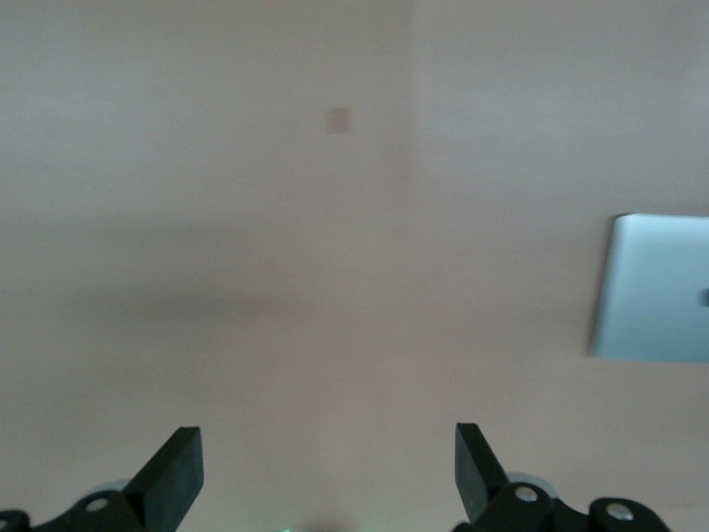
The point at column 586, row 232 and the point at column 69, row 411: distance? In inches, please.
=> 31.0
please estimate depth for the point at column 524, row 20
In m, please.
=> 0.518
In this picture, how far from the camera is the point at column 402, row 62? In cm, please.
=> 52.8
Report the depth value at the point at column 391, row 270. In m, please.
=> 0.590
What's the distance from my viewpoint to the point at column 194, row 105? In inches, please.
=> 21.1
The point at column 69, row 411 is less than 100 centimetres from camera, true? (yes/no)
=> yes
